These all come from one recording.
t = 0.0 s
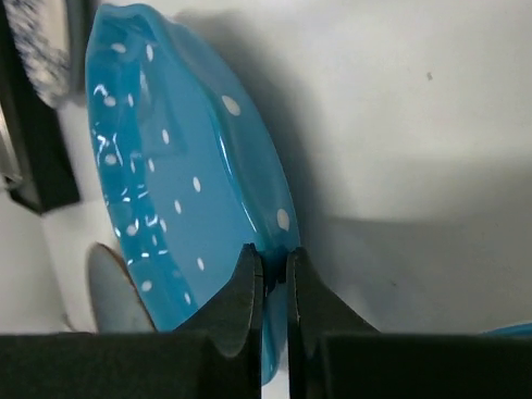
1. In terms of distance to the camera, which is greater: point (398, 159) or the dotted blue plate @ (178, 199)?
The dotted blue plate @ (178, 199)
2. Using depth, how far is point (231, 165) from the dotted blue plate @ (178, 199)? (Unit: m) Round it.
0.11 meters
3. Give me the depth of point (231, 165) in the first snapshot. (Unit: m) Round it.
0.14 meters
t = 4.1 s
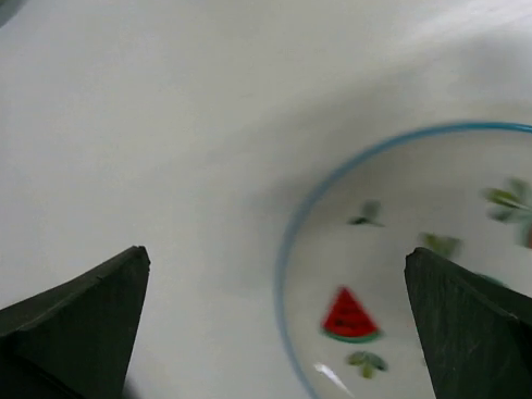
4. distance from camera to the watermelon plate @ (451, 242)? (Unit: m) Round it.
0.21 meters
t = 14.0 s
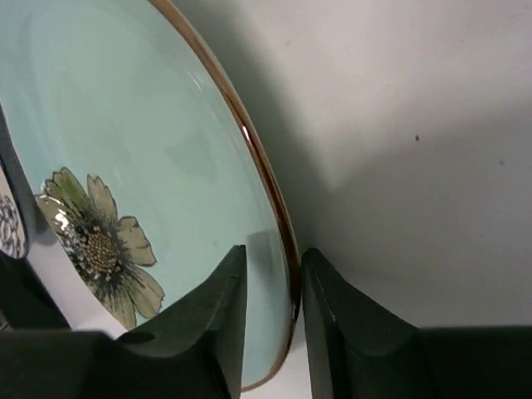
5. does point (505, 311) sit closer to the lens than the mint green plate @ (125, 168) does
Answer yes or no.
Yes
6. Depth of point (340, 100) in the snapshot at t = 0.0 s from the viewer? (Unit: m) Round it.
0.15 meters
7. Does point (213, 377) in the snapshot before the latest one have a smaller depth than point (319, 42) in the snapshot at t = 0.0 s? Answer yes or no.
No
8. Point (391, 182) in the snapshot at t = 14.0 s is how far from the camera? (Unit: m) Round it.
0.12 meters
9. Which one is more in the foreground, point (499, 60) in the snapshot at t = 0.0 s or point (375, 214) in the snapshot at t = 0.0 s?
Point (499, 60) in the snapshot at t = 0.0 s
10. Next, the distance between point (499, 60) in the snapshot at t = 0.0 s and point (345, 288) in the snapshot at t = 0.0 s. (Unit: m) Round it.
0.10 meters
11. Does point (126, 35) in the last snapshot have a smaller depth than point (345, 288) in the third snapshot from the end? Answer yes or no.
Yes
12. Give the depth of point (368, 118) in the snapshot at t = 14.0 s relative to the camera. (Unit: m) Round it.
0.11 meters
